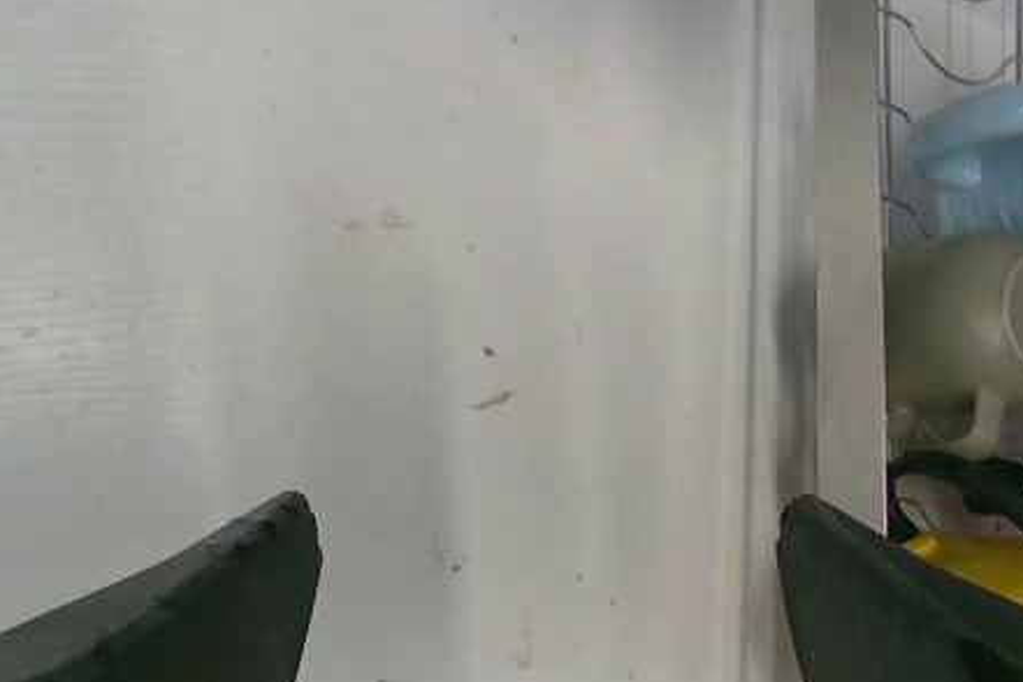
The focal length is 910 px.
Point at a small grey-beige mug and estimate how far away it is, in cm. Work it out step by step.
Position in the image: (980, 307)
Edge pixels: (977, 237), (984, 455)
Size in the image = sqrt((984 - 977)^2 + (455 - 237)^2) = 218 px
True size ≈ 7.2 cm
Depth = focal length * true size / size in the image = 910 * 7.2 / 218 = 30.1 cm
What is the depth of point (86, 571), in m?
0.242
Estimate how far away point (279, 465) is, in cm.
26.8
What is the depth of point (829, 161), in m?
0.313
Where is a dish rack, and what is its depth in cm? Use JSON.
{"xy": [1021, 17], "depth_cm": 44.4}
